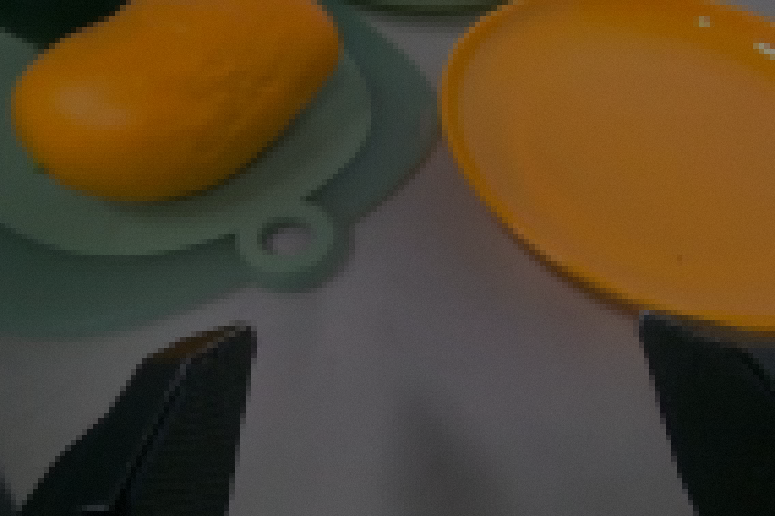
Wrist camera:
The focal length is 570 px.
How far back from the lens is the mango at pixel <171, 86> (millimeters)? 157
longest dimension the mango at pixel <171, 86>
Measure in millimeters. 106
